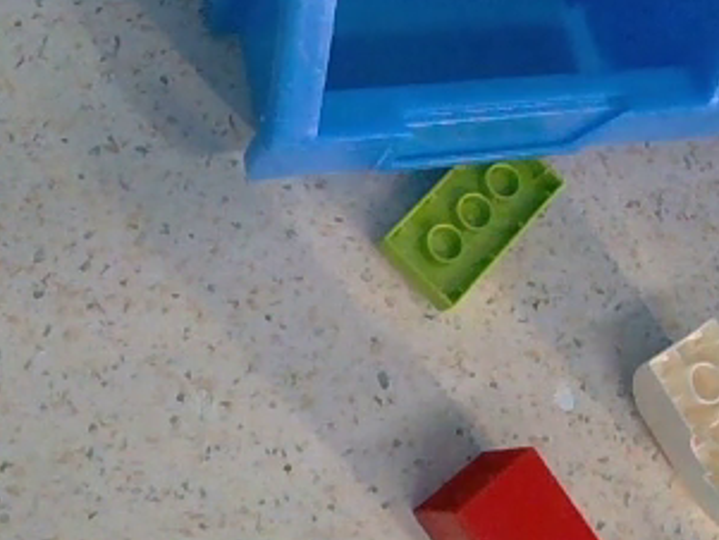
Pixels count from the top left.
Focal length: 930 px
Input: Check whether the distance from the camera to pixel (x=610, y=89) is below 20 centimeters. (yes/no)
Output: No.
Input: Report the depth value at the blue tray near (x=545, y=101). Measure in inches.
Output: 11.0
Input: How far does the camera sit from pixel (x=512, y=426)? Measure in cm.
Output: 31.0
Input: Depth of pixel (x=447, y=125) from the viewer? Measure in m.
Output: 0.271
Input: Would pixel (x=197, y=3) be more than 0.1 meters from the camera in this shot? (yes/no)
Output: Yes.
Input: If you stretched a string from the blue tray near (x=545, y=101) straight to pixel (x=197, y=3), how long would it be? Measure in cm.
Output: 12.1
